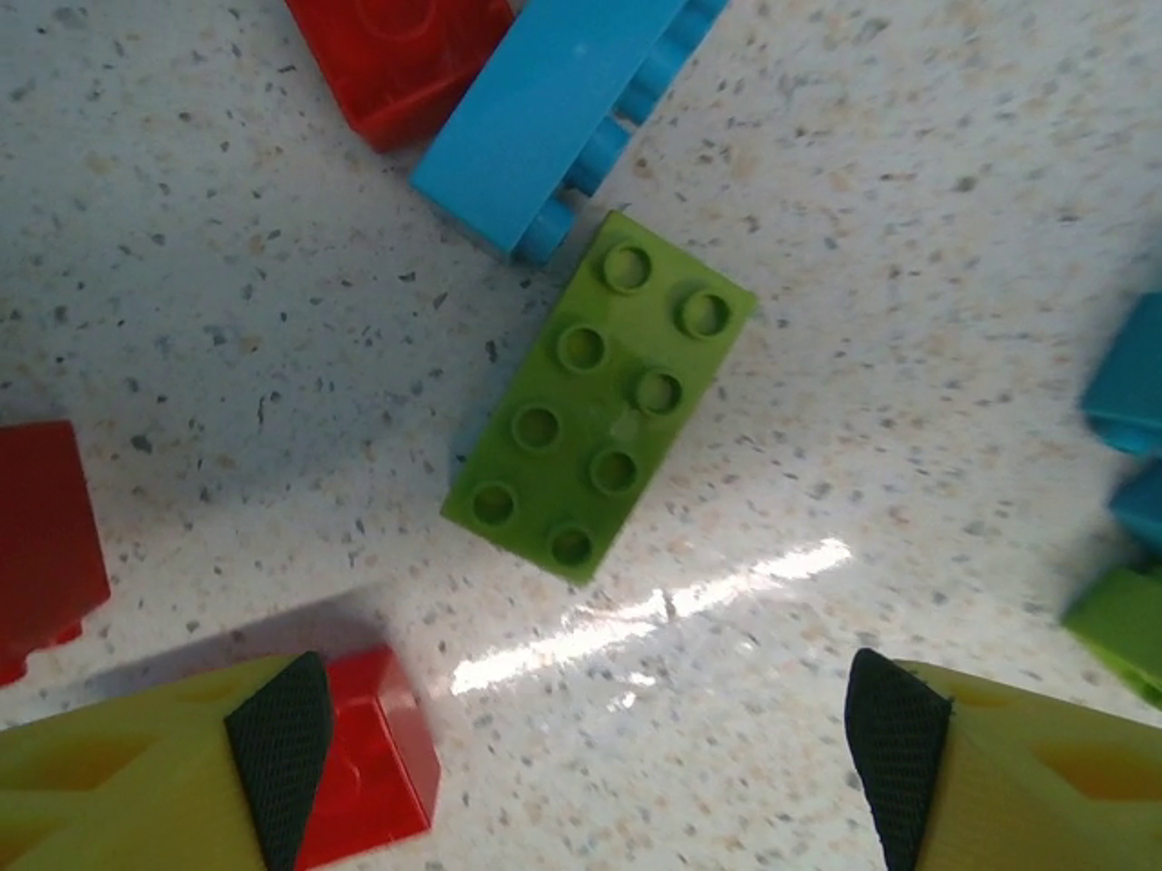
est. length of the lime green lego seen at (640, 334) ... 6 centimetres
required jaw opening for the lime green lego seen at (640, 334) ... 3 centimetres
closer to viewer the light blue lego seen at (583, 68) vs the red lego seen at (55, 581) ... the light blue lego
